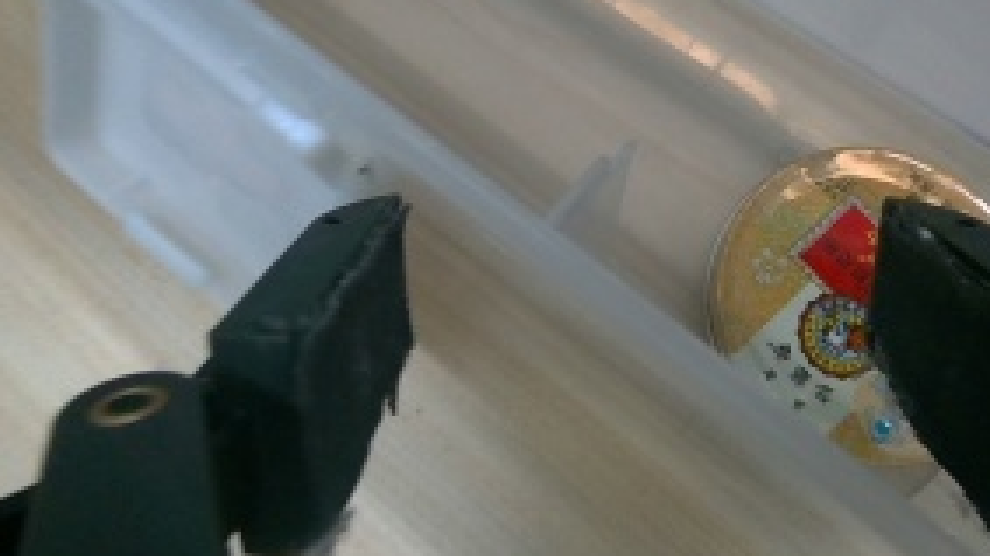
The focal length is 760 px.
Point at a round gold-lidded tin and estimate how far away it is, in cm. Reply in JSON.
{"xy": [799, 246], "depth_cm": 16.5}
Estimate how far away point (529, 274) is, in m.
0.192
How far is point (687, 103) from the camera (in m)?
0.206
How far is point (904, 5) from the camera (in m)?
0.215
